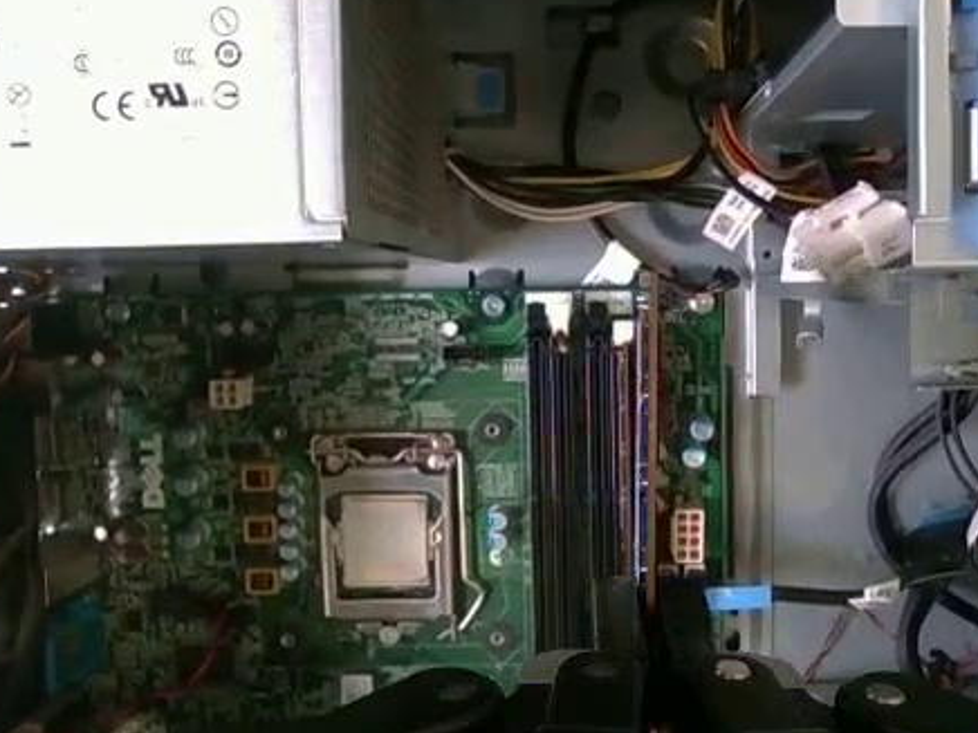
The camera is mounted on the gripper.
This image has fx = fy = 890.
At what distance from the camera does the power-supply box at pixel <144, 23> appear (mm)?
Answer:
164
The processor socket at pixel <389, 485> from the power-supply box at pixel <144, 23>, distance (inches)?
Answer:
7.2
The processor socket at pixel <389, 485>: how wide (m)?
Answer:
0.050
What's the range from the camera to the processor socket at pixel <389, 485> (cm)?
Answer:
30.9
